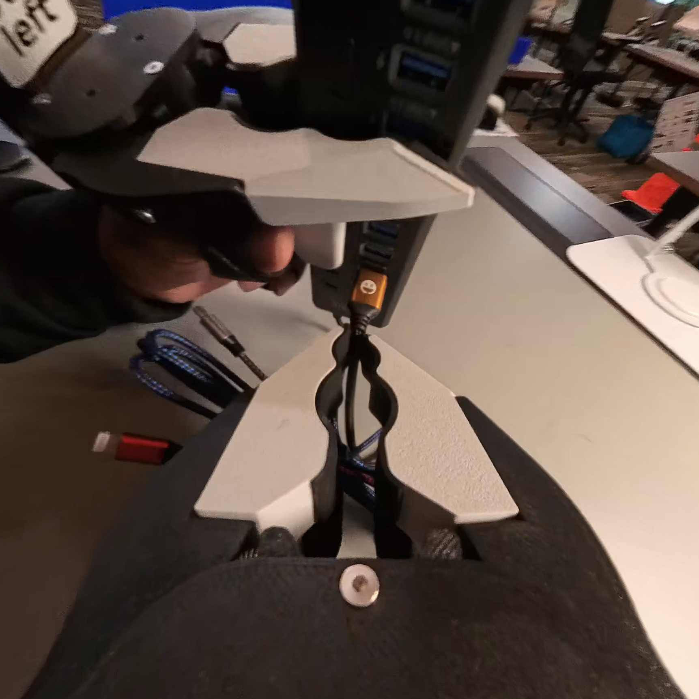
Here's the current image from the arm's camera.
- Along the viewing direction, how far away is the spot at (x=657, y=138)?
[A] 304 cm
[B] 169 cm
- A
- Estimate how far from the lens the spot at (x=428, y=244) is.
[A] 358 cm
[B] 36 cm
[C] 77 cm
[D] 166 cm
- B
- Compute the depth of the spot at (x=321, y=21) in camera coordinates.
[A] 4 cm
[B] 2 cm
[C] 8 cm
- C
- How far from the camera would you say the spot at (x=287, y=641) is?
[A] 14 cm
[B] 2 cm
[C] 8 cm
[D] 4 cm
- D
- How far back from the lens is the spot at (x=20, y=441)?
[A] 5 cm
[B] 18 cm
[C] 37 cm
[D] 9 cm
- B
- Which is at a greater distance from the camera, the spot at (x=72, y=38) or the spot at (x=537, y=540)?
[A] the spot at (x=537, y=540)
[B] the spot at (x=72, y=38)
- B
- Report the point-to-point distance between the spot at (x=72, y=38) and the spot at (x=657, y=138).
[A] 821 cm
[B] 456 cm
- B
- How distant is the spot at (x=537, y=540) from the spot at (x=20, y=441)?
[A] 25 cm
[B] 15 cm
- A
